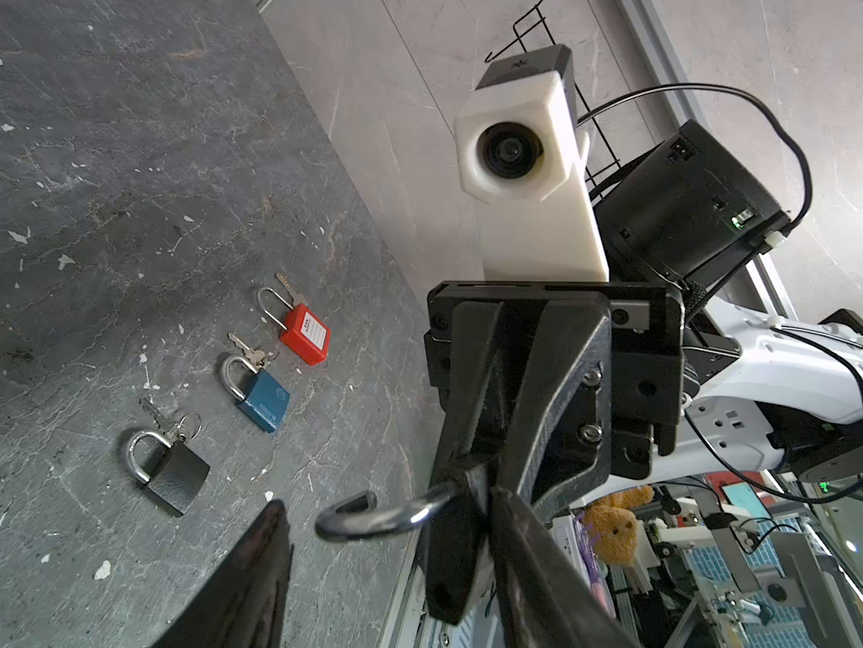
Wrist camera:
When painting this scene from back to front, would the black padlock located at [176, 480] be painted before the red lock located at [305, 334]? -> no
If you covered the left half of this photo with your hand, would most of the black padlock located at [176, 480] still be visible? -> no
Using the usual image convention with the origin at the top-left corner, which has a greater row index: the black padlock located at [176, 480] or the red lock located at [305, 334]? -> the black padlock
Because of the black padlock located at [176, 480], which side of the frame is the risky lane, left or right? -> left
